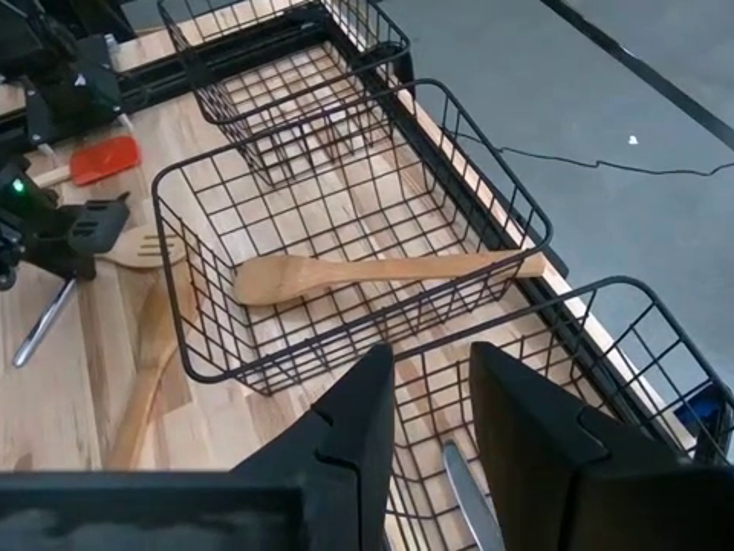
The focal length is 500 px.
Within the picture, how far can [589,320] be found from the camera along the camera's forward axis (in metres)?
0.435

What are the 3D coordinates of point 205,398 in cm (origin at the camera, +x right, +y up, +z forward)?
(-14.7, -11.2, 45.8)

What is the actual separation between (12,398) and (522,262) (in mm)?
489

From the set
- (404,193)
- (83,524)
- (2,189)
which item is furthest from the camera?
(404,193)

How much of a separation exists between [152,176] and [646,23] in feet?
7.466

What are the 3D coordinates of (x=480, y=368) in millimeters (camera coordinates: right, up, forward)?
(22, -18, 94)

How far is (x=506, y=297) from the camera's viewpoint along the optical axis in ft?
1.547

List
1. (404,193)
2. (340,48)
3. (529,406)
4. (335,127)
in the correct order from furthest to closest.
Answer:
1. (340,48)
2. (335,127)
3. (404,193)
4. (529,406)

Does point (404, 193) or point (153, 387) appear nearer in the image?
point (153, 387)

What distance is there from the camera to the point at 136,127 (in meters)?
0.685

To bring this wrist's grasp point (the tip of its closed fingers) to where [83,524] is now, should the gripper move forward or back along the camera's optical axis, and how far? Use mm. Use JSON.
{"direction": "back", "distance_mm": 72}

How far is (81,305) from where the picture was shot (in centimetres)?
53.3

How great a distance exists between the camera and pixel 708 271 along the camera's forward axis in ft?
4.506

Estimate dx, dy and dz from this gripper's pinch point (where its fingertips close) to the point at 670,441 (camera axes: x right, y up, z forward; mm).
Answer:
(217, -109, 256)

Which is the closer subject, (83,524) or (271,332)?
(83,524)

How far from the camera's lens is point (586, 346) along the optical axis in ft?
1.373

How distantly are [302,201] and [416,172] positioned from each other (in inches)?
5.38

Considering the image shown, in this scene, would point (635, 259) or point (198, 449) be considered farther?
point (635, 259)

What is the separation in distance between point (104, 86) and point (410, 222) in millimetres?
467

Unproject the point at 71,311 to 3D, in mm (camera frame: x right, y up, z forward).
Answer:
(-309, -38, 530)

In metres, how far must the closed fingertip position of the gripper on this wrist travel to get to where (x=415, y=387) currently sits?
0.338

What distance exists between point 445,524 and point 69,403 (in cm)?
36.0

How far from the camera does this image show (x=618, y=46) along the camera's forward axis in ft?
6.524

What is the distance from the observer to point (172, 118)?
68.6 cm

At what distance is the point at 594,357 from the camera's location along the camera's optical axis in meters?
0.413

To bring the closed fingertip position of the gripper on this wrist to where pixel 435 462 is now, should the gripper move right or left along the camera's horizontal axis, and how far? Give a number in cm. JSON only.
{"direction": "right", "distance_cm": 4.0}

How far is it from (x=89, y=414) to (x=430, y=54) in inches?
79.67
